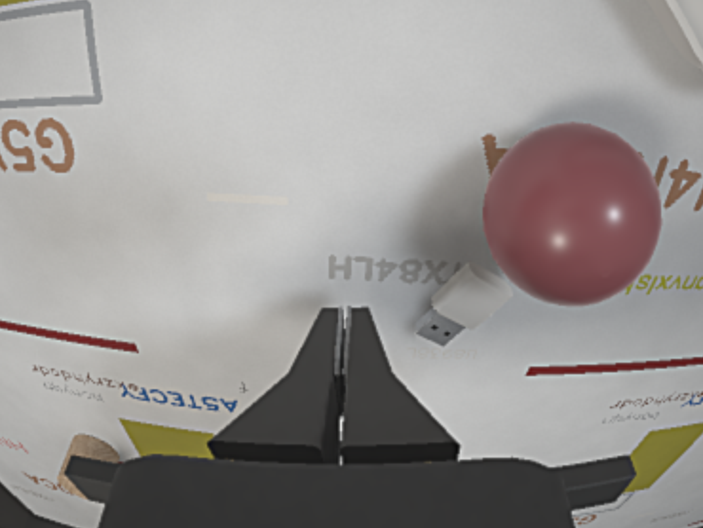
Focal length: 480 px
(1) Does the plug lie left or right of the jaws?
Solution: right
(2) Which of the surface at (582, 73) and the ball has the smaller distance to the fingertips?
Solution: ball
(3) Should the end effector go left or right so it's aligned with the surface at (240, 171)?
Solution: left
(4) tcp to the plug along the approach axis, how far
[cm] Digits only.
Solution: 1.1
